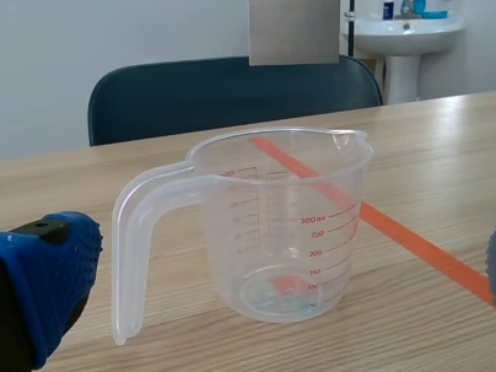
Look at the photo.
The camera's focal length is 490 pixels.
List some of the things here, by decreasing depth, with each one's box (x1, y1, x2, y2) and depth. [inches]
white sink: [355, 18, 465, 103]; 86.1 in
dark blue chair: [88, 56, 382, 146]; 26.6 in
clear plastic measuring cup: [113, 128, 373, 344]; 8.3 in

